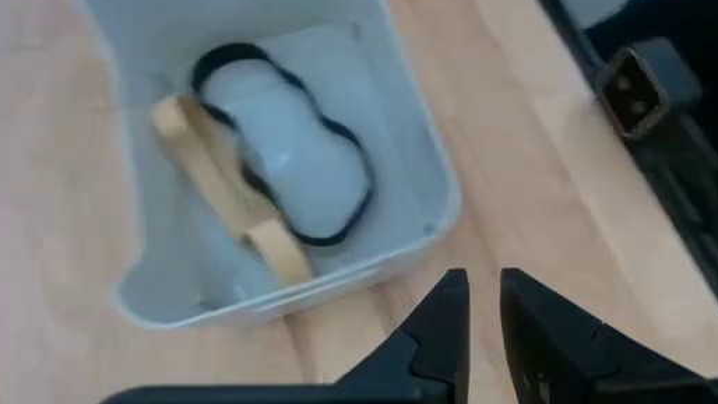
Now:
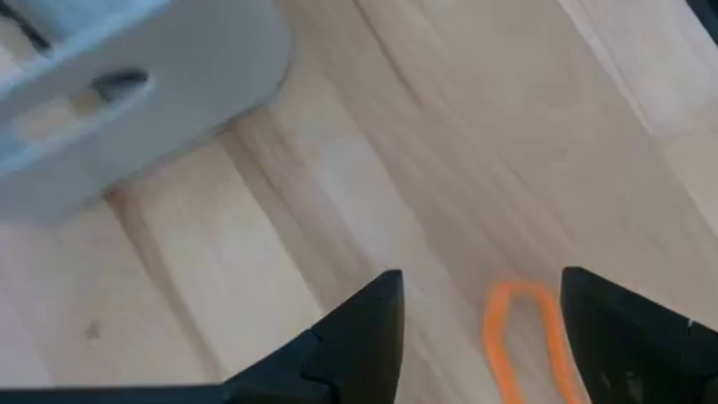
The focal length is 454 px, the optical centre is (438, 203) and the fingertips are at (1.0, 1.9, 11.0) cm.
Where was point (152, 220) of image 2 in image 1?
[314, 339]
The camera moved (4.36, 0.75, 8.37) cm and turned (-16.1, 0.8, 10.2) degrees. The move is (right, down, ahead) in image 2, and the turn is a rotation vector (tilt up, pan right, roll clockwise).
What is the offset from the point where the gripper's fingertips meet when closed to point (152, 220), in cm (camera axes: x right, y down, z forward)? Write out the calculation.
In image 1: (314, 339)
Lens distortion: small
Without the rotation = (314, 339) rotated by (16.1, -0.8, -10.2) degrees = (327, 228)
Parallax in x = 327 - 152 = 175 px
Pixels from centre = 327 - 438 = -111 px
Depth = (focal length · move right - pixels from centre · move ahead) / parallax = (454 · 4.36 - (-111) · 8.37) / 175 = (1979.44 - (-929.07)) / 175 = 2908.51 / 175 = 16.6 cm
Right of the camera = (x - centre x) · depth / focal length = (152 - 438) · 16.6 / 454 = -10.5 cm
Down from the camera = (y - centre y) · depth / focal length = (220 - 203) · 16.6 / 454 = 0.6 cm
Offset = (right, down, depth) - fingertips = (-10.5, 0.6, 16.6) - (1.0, 1.9, 11.0) = (-11.5, -1.3, 5.6) cm
Would the fingertips close on that exact spot? no
